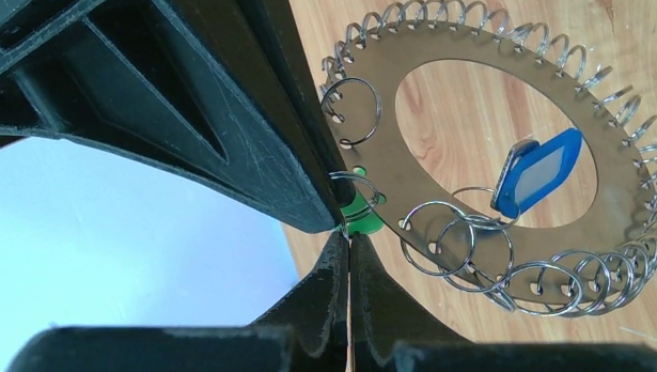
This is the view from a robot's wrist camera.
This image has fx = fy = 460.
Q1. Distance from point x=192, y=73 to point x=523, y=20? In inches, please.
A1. 8.9 inches

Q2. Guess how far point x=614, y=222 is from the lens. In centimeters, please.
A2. 14.5 centimeters

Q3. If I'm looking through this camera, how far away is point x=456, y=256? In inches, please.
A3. 5.2 inches

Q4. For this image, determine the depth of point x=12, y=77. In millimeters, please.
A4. 128 millimeters

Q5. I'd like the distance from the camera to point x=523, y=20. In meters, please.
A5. 0.271 meters

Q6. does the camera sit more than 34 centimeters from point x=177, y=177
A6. yes

